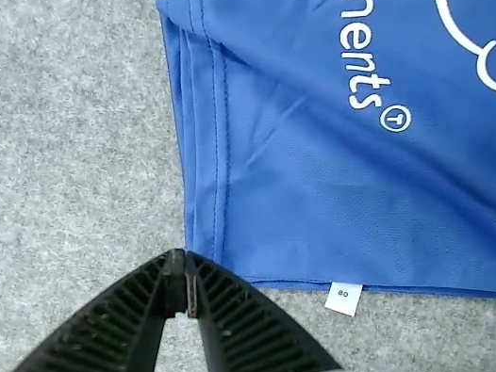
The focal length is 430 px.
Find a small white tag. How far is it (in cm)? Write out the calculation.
Pixel: (342, 298)
Edge pixels: (339, 312), (347, 283)
Apparent size = sqrt((347 - 339)**2 + (312 - 283)**2) = 30 px
Actual size ~ 1.5 cm
Depth = focal length * actual size / apparent size = 430 * 1.5 / 30 = 21.5 cm
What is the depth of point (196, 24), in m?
0.201
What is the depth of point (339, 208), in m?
0.208
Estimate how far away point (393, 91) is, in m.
0.193
